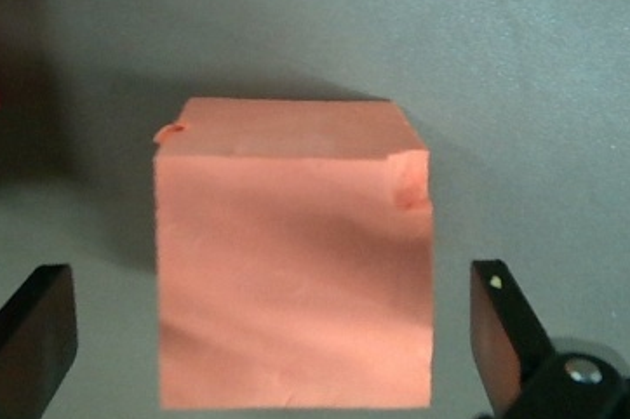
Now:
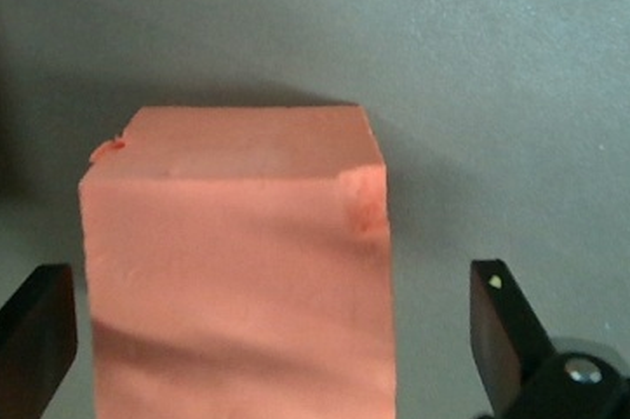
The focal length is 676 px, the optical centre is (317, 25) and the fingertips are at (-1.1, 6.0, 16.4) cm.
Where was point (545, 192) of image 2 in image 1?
[559, 186]
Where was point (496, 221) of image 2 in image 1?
[514, 212]
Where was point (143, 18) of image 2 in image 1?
[195, 14]
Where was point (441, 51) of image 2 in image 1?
[468, 53]
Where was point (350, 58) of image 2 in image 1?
[385, 57]
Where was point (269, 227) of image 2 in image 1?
[323, 202]
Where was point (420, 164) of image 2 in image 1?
[445, 157]
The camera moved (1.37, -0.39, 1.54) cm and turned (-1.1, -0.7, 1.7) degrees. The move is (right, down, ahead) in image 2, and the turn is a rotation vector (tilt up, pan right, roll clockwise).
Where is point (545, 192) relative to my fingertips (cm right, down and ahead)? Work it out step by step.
In image 1: (559, 186)
Lens distortion: small
Corrected for the turn = (559, 186) rotated by (1.1, 0.7, -1.7) degrees = (572, 166)
Shift in x = 572 - 545 = 27 px
Pixels from centre = 572 - 317 = 255 px
Depth = (focal length × move right - pixels from centre × move ahead) / shift = (676 × 1.37 - 255 × 1.54) / 27 = (926.12 - 392.7) / 27 = 533.42 / 27 = 19.8 cm
Right of the camera = (x - centre x) × depth / focal length = (545 - 317) × 19.8 / 676 = 6.7 cm
Down from the camera = (y - centre y) × depth / focal length = (192 - 25) × 19.8 / 676 = 4.9 cm
From the fingertips = (right, down, depth) - fingertips = (6.7, 4.9, 19.8) - (-1.1, 6.0, 16.4) = (7.8, -1.1, 3.4) cm
Between the fingers? no
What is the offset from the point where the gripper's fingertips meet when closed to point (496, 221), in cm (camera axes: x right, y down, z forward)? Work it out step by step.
In image 1: (514, 212)
Lens distortion: small
Corrected for the turn = (514, 212) rotated by (1.1, 0.7, -1.7) degrees = (527, 193)
Shift in x = 527 - 496 = 31 px
Pixels from centre = 527 - 317 = 210 px
Depth = (focal length × move right - pixels from centre × move ahead) / shift = (676 × 1.37 - 210 × 1.54) / 31 = (926.12 - 323.4) / 31 = 602.72 / 31 = 19.4 cm
Right of the camera = (x - centre x) × depth / focal length = (496 - 317) × 19.4 / 676 = 5.1 cm
Down from the camera = (y - centre y) × depth / focal length = (221 - 25) × 19.4 / 676 = 5.6 cm
From the fingertips = (right, down, depth) - fingertips = (5.1, 5.6, 19.4) - (-1.1, 6.0, 16.4) = (6.2, -0.4, 3.0) cm
Between the fingers? no
